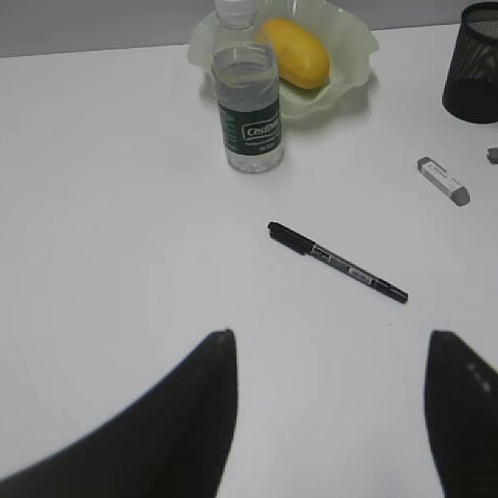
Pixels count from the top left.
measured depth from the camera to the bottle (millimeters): 436
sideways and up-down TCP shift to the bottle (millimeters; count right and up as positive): -66, 40
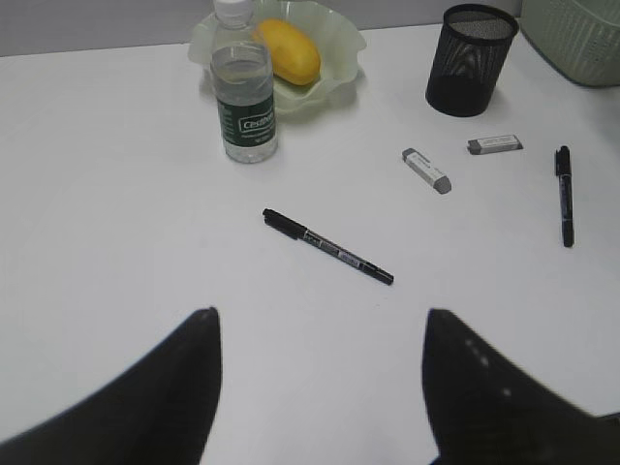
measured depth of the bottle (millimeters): 437
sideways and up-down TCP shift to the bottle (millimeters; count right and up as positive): -66, 38
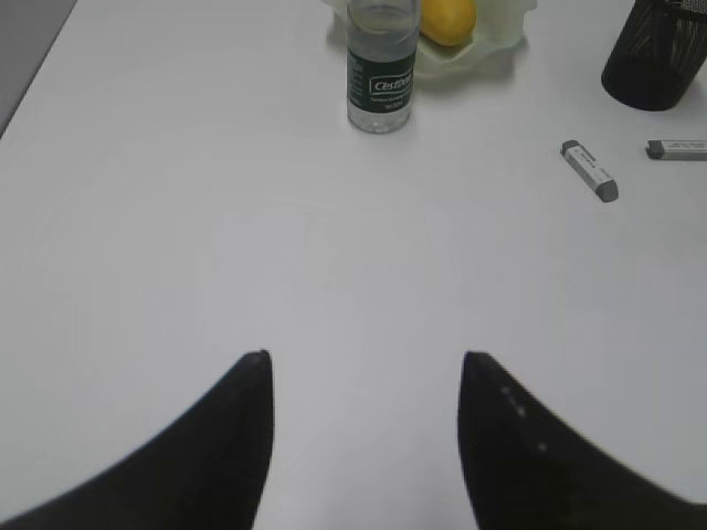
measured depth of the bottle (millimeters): 419
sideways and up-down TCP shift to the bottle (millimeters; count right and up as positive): 17, 79
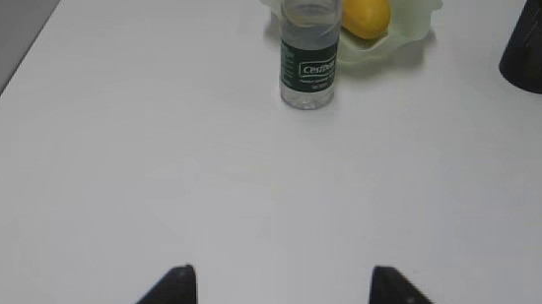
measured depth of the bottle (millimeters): 440
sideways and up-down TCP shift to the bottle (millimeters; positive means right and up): 32, 58
